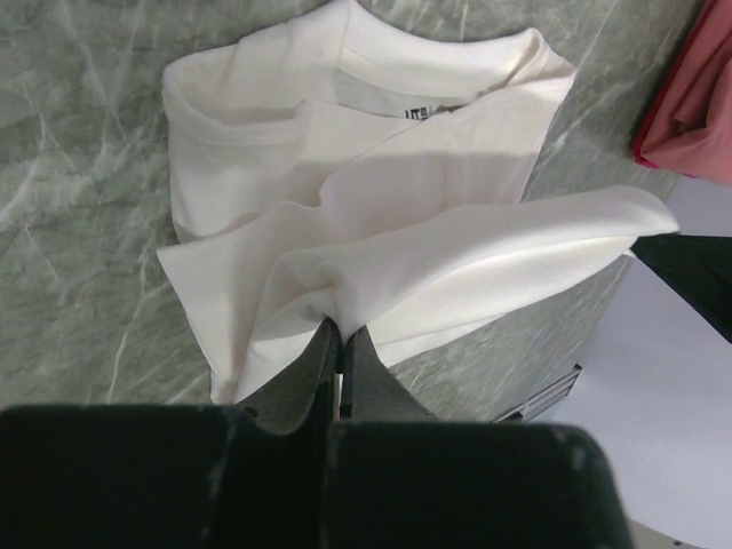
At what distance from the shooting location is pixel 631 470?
2.652 feet

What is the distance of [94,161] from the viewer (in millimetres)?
180

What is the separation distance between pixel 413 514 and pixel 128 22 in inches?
7.69

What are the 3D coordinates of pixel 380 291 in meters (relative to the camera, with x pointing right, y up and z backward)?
(0.005, -0.005, -0.150)

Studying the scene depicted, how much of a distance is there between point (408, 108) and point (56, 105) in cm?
17.7

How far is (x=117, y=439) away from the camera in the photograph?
0.107 feet

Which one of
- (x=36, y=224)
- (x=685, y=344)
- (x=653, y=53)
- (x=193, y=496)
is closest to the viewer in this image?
(x=193, y=496)

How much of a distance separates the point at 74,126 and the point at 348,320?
0.13 metres

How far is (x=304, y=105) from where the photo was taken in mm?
224

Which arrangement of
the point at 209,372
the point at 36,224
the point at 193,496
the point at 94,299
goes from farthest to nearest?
the point at 209,372
the point at 94,299
the point at 36,224
the point at 193,496

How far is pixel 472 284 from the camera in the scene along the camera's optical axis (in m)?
0.19

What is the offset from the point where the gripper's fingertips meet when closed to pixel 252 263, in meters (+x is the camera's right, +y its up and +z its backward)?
(-0.055, 0.025, -0.094)

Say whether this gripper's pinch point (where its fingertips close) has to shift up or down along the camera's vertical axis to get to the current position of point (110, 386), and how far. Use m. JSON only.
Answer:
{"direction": "down", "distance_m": 0.041}

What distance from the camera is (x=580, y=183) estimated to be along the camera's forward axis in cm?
44.9

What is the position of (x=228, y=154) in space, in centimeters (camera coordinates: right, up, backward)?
(-6.5, 5.8, -21.2)

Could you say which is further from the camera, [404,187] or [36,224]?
[404,187]

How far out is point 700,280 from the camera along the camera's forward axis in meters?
0.27

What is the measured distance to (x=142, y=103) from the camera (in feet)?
0.59

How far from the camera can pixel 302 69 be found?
0.21 metres

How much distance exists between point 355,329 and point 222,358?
0.16 metres

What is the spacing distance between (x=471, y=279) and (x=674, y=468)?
0.80 metres

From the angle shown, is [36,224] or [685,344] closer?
[36,224]

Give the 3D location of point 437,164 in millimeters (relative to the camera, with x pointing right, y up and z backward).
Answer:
(47, 73, -290)

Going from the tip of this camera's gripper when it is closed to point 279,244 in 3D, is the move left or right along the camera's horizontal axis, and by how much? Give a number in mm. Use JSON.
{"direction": "left", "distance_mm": 41}

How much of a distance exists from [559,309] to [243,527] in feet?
2.06

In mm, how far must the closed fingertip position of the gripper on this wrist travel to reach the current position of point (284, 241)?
112

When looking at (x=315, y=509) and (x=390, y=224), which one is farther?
(x=390, y=224)
